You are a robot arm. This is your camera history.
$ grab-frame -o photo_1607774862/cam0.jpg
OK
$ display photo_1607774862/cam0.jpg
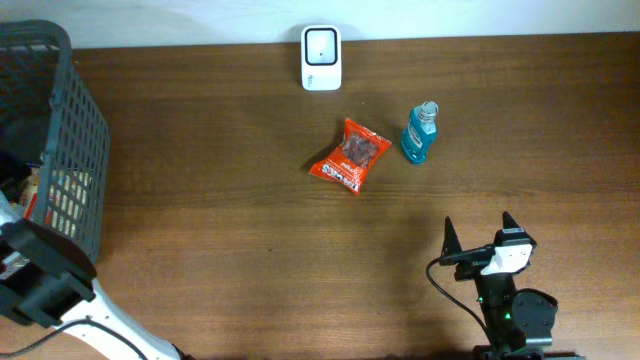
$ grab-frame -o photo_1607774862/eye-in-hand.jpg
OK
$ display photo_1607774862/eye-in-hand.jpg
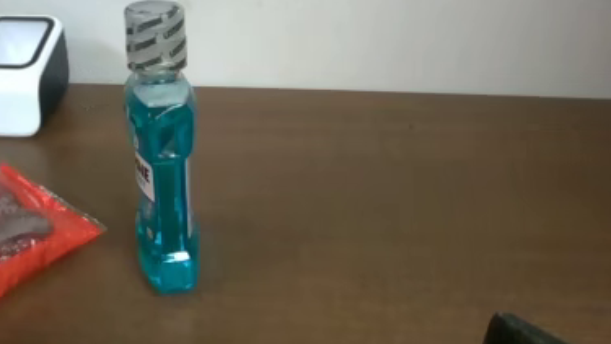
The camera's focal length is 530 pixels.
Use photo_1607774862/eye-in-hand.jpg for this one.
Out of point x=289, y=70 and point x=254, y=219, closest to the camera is point x=254, y=219.
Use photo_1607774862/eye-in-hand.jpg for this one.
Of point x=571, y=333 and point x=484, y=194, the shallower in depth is point x=571, y=333.
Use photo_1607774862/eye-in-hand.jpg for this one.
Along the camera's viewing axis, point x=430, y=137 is fifty-five centimetres out.
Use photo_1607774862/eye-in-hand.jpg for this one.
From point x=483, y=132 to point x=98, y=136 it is thirty-nine centimetres.
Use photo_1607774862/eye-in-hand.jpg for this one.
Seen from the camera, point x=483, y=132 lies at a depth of fifty-seven centimetres.
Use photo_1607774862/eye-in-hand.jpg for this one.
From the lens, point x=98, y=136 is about fifty centimetres away.
